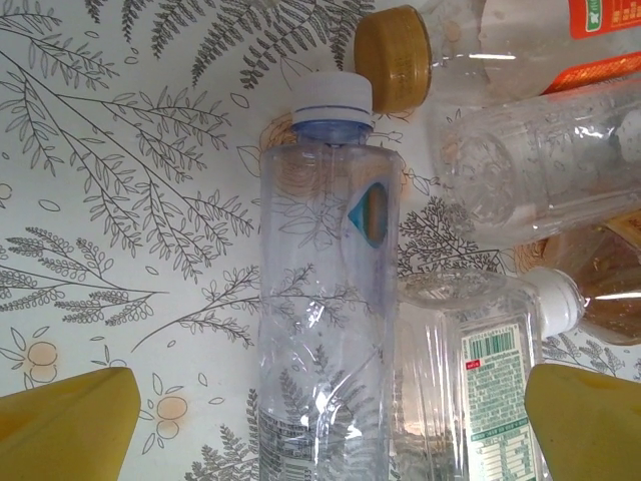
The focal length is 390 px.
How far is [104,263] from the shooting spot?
16.4 centimetres

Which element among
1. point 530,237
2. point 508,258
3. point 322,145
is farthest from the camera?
point 508,258

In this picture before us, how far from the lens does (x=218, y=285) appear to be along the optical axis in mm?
177

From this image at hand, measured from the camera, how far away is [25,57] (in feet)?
0.499

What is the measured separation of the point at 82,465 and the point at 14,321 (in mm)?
115

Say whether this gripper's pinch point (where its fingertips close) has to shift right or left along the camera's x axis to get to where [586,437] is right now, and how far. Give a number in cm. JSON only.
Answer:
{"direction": "right", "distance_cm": 4.8}

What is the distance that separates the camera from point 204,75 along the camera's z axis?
0.169m

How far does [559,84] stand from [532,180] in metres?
0.049

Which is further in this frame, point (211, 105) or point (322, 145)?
point (211, 105)

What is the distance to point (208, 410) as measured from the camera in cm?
18.0

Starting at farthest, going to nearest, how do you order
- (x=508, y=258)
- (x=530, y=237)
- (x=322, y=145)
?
(x=508, y=258)
(x=530, y=237)
(x=322, y=145)

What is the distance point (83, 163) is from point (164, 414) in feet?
0.375

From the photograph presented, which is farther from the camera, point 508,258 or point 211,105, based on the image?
point 508,258

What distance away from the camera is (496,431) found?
151mm

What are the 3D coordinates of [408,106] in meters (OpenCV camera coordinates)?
(0.035, -0.057, 0.164)

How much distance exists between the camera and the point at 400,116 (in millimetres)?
194

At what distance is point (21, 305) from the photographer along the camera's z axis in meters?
0.157

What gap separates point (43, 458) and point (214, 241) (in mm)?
116

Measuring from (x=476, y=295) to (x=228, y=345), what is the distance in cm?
11.1

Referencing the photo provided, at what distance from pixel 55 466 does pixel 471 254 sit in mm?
193

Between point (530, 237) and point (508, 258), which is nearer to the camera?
point (530, 237)

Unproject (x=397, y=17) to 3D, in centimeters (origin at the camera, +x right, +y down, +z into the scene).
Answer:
(2.8, -8.6, 14.9)

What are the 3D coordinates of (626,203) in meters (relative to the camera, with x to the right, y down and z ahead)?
(0.133, -0.016, 0.170)

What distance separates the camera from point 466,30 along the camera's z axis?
197mm

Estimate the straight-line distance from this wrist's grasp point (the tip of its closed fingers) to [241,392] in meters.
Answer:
0.105

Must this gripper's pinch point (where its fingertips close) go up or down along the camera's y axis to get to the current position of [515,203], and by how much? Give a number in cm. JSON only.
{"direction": "up", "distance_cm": 4.9}

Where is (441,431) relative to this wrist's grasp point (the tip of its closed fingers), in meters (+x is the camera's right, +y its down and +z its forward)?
(0.044, 0.040, 0.058)
